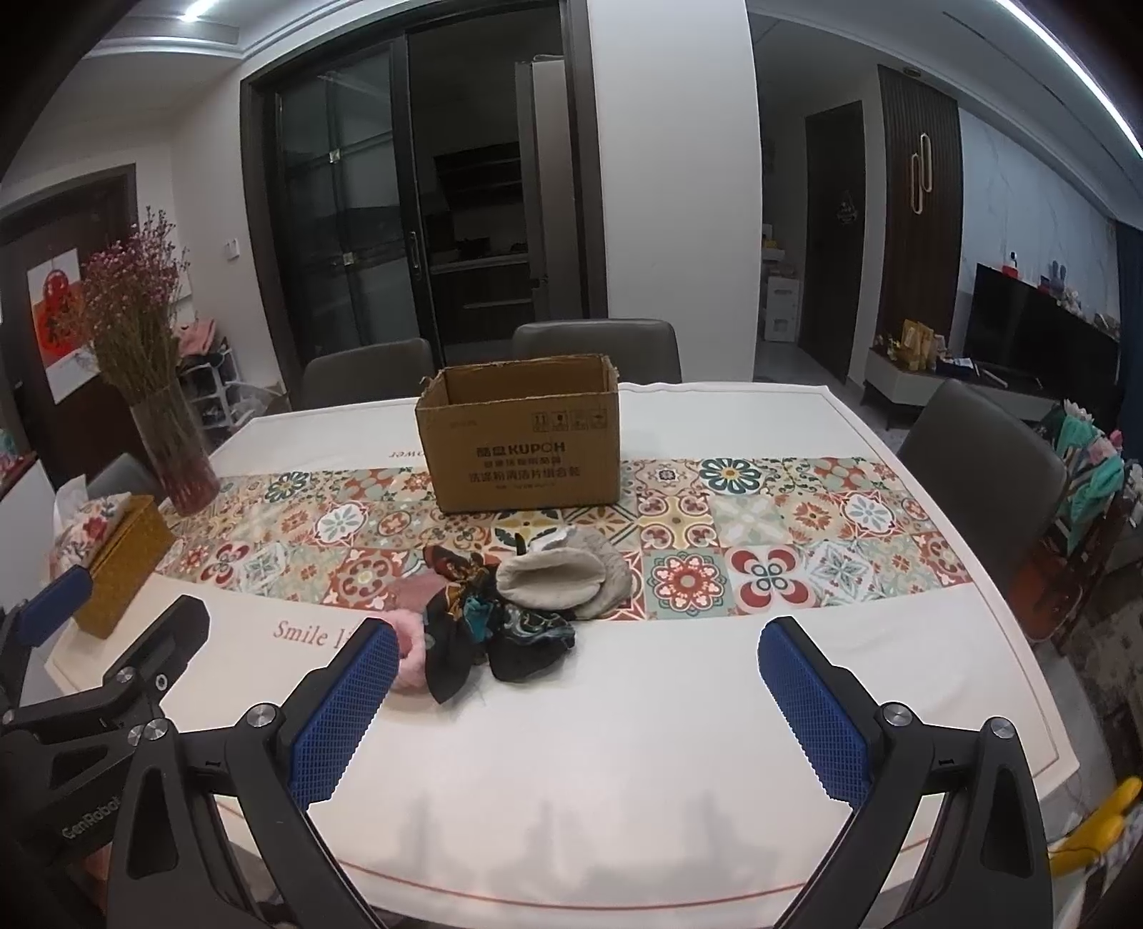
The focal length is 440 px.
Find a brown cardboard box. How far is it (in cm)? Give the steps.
Location: (509, 434)
Opposite edges: (422, 440), (618, 428)
Size in the image = √((618 − 422)² + (440 − 428)²) = 196 px
True size ≈ 22.7 cm
Depth = focal length × true size ÷ size in the image = 440 × 22.7 ÷ 196 = 51.0 cm
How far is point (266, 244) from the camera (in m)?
1.398
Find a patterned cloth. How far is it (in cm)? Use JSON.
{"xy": [716, 537], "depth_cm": 49.3}
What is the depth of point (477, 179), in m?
2.935
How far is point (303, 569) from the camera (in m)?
0.482
